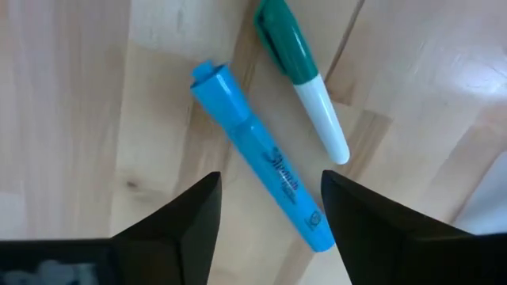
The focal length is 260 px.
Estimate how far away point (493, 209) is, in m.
0.161
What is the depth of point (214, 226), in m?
0.094
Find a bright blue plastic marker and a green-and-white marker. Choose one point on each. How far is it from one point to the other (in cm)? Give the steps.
Bright blue plastic marker: at (215, 88), depth ~ 9.8 cm
Green-and-white marker: at (282, 39), depth ~ 9.9 cm
Offset in the image plane ~ 3.2 cm
Depth offset = 9.9 - 9.8 = 0.1 cm
Straight-line distance = sqrt(offset in the image plane**2 + depth offset**2) = sqrt(3.2**2 + 0.1**2) = 3.2 cm
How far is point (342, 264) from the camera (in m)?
0.179
